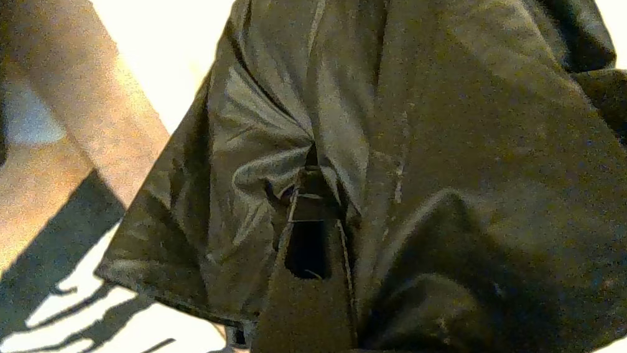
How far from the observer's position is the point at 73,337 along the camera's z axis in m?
0.747

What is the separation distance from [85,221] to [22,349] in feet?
1.006

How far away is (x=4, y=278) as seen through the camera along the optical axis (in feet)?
2.239

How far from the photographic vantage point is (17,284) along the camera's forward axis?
69.1cm

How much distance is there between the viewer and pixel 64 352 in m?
0.754

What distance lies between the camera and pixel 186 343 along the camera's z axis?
0.798 meters

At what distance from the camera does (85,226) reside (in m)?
0.674

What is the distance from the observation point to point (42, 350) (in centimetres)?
74.3

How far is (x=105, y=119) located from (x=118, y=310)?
0.368m

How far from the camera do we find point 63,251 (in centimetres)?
68.4

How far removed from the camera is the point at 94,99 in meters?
0.603

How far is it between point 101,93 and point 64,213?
22.0 cm

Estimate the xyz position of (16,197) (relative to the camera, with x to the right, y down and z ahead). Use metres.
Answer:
(-0.488, 0.034, 0.635)

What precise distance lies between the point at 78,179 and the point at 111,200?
61 millimetres

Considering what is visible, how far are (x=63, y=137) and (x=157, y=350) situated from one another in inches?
17.94

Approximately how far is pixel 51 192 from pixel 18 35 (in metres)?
0.246

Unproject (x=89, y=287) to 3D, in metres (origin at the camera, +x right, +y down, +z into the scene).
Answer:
(-0.409, 0.203, 0.715)

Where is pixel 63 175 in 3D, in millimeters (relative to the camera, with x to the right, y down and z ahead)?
(-409, -1, 636)
